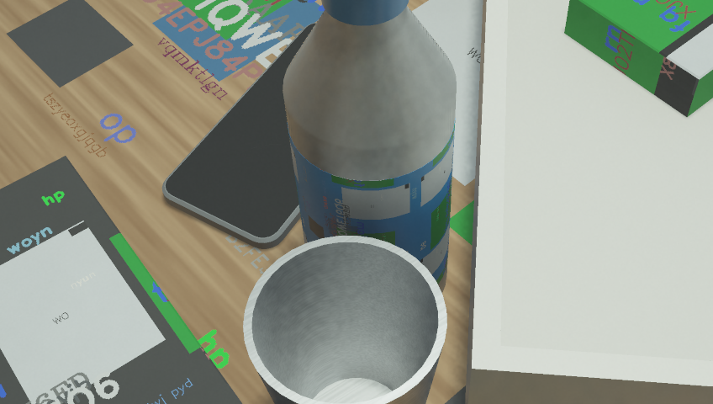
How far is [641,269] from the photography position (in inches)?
18.02

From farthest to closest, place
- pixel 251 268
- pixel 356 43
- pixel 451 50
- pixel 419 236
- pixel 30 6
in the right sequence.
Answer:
pixel 30 6
pixel 451 50
pixel 251 268
pixel 419 236
pixel 356 43

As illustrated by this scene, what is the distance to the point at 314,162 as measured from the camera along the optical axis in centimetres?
36.7

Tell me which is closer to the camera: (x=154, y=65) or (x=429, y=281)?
(x=429, y=281)

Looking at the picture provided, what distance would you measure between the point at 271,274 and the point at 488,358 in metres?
0.08

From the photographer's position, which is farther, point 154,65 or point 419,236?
point 154,65

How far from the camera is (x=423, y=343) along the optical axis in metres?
0.38

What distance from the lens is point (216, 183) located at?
49.3 cm

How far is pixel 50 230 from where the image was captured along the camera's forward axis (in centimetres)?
40.3

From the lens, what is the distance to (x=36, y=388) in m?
0.36

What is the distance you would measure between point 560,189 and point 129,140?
225 mm

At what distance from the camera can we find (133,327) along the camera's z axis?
373 mm

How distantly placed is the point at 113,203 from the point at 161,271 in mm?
51

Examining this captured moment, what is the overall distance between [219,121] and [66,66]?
0.350ft

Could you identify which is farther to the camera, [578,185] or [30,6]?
[30,6]

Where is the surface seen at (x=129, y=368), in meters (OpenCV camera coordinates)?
(-0.083, 0.061, 0.363)

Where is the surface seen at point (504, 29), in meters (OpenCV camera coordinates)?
(0.068, -0.079, 0.455)

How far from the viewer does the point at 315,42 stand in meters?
0.35

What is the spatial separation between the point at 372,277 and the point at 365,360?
0.181ft

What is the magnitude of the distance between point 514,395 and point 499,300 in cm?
3.5

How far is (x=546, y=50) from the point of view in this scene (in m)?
0.55

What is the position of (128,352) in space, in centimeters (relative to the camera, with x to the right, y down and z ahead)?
(-8.4, 5.5, 36.7)

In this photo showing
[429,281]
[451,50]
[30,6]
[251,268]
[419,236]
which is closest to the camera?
[429,281]
